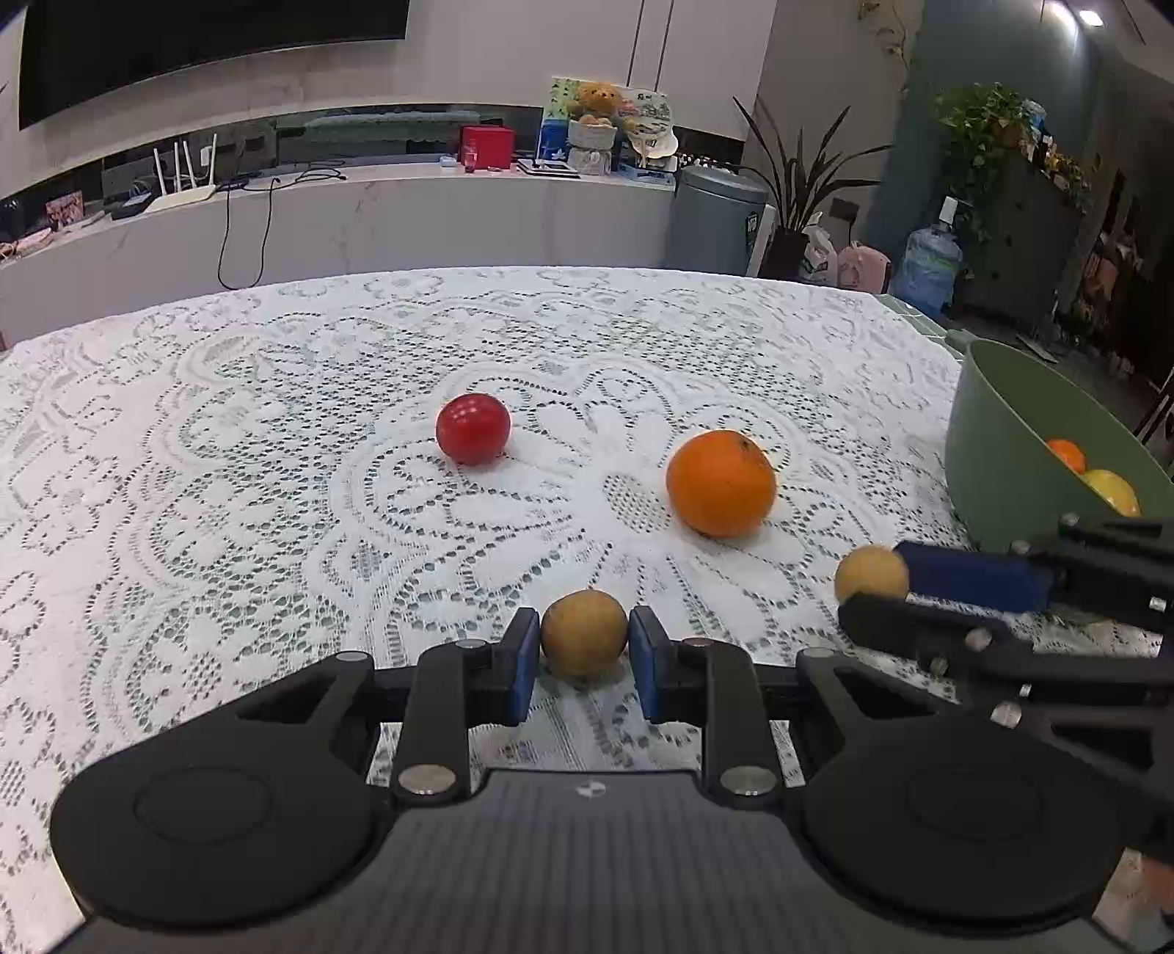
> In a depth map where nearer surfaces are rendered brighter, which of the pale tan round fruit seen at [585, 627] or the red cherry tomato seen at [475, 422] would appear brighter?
The pale tan round fruit
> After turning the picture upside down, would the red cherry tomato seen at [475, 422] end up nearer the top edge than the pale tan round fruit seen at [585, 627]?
No
